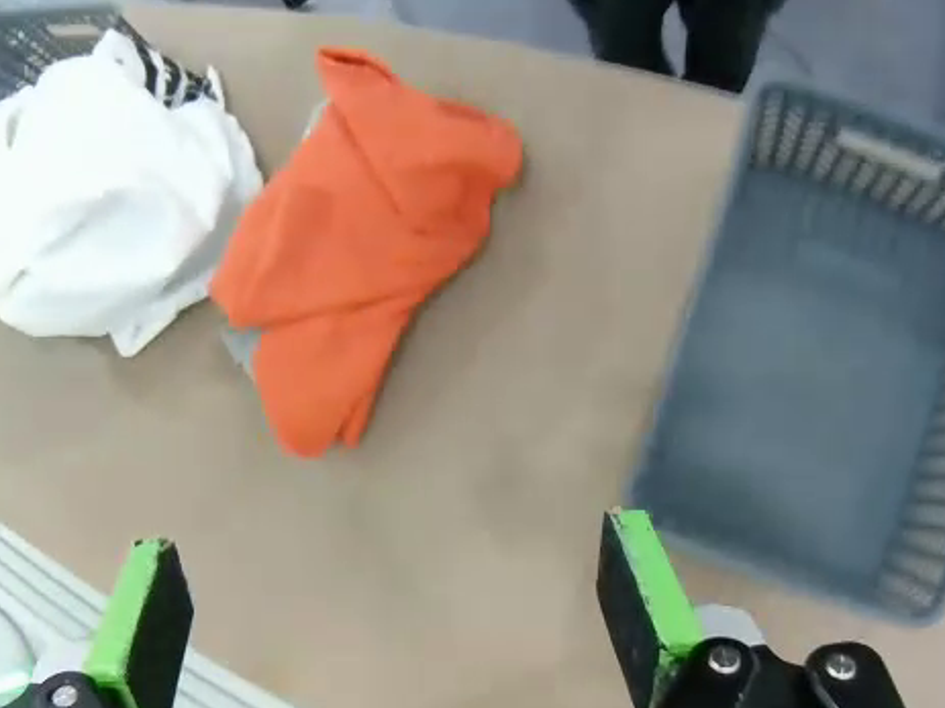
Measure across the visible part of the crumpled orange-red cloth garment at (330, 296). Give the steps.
Actual span ≈ 27.8 cm
Endpoints: (271, 423), (427, 95)
Span in the image = √((427 − 271)² + (423 − 95)²) = 363 px
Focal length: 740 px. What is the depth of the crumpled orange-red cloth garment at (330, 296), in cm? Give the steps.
Distance from the camera = focal length × actual span ÷ span in the image = 740 × 27.8 ÷ 363 = 56.7 cm
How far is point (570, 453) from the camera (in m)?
0.549
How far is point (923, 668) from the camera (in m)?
0.448
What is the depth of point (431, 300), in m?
0.596
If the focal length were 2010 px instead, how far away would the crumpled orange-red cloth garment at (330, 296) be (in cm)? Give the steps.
Distance from the camera = focal length × actual span ÷ span in the image = 2010 × 27.8 ÷ 363 = 153.9 cm
